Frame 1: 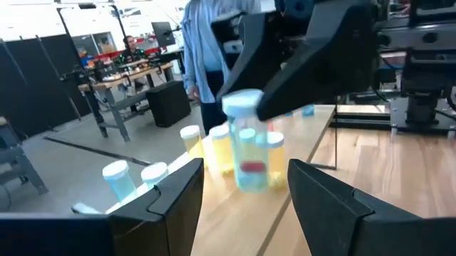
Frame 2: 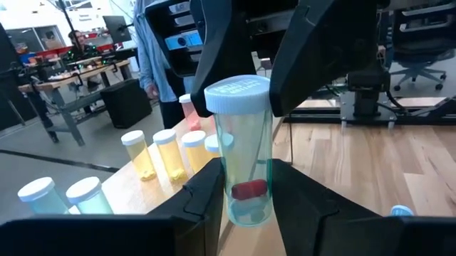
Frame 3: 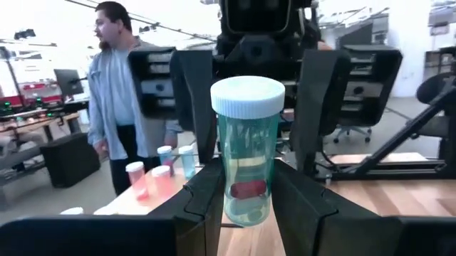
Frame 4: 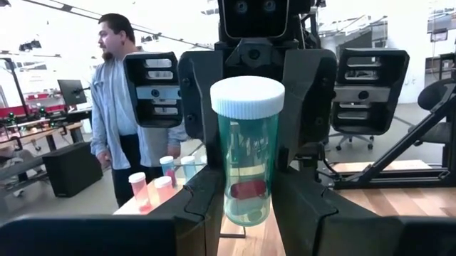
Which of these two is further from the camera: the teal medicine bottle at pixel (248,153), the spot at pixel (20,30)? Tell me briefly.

The spot at pixel (20,30) lies farther out.

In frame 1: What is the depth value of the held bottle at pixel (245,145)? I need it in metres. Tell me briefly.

Roughly 0.14 meters from the viewpoint.

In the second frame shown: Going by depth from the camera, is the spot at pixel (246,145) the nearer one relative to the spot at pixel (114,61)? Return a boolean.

True

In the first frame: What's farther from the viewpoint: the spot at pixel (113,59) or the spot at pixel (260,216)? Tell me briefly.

The spot at pixel (113,59) is the more distant one.

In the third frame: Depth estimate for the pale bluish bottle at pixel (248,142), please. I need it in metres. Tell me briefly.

Looks like 0.08 meters.

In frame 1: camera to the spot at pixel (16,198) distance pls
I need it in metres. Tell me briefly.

It's roughly 2.31 meters from the lens.

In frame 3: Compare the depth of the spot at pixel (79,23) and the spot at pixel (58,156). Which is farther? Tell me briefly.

It would be the spot at pixel (79,23).

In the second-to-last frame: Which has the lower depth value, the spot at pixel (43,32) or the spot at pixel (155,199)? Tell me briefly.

It looks like the spot at pixel (155,199) is nearer.

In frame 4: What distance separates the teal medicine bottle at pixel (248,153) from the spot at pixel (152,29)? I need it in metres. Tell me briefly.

I'd say 5.50 meters.

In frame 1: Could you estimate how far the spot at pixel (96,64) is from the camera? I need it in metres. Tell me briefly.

Around 3.35 meters.

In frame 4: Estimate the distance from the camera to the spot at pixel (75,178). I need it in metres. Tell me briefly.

Close to 2.90 meters.

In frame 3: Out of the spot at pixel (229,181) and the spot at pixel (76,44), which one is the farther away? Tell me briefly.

Farther: the spot at pixel (76,44)

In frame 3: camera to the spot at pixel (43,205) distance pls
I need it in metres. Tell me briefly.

The depth is 2.47 meters.

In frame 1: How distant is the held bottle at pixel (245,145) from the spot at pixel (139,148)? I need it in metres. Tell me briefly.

2.97 meters or so.

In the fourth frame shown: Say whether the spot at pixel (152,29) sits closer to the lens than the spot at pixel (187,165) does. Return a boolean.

False

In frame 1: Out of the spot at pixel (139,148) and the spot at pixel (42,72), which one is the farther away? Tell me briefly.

The spot at pixel (42,72) lies farther out.

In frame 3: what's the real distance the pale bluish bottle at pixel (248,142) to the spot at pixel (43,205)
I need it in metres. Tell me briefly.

3.23 meters

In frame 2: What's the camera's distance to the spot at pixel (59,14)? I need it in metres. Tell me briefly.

It's roughly 3.84 meters from the lens.

